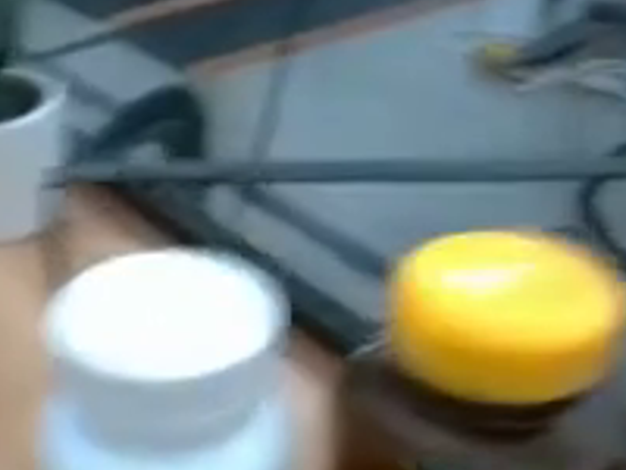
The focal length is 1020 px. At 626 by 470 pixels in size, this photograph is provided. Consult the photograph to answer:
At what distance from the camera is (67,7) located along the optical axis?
333.4 centimetres

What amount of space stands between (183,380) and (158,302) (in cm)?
2.5

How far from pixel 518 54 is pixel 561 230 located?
905 millimetres

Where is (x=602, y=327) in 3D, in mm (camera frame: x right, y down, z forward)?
(58, 20, 231)

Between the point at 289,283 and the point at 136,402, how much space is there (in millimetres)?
309

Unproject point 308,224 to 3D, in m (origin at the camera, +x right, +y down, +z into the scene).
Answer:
(-0.021, -0.021, 2.225)

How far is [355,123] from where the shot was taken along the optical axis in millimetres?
2651

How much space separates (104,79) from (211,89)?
31.0 centimetres

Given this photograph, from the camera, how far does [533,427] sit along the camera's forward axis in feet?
0.777

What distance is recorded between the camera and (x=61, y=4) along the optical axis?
336.5 centimetres

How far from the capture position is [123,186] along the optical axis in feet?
2.032

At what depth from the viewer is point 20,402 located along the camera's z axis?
1.504 feet

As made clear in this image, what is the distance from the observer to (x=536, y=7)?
334.0 cm

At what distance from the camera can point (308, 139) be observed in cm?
256.1

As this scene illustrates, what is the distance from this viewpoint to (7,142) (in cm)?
55.1

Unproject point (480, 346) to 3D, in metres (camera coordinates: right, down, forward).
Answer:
(0.034, 0.024, 0.228)

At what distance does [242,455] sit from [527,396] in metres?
0.063

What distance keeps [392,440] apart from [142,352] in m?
0.062
